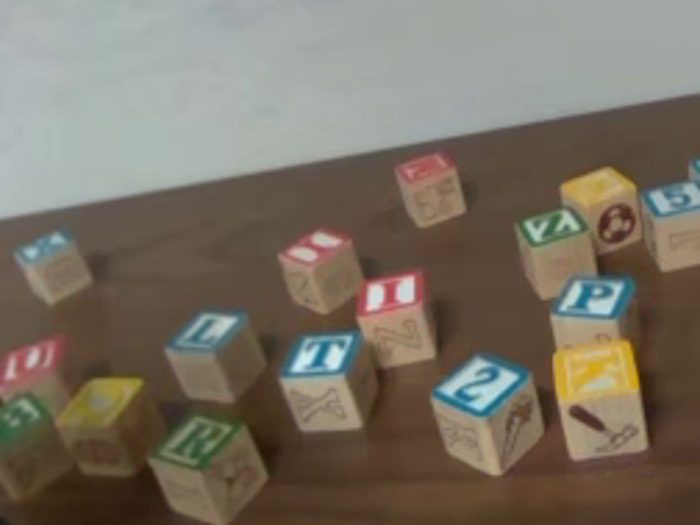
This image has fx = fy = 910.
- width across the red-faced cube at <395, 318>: 0.03 m
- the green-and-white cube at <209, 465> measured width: 0.04 m
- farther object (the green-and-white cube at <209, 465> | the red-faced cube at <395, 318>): the red-faced cube
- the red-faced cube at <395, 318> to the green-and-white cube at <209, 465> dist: 0.10 m
